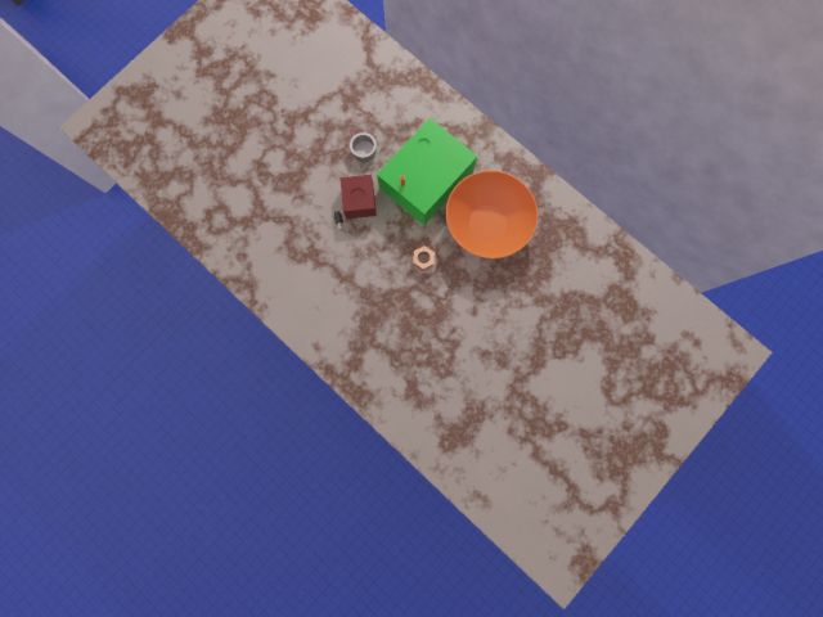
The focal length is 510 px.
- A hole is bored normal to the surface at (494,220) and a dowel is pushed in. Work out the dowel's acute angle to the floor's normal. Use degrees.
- 0 degrees
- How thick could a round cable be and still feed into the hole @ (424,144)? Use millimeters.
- 23 millimeters
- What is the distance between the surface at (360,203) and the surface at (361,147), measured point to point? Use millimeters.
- 139 millimeters
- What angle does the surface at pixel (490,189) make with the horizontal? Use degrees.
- 45 degrees
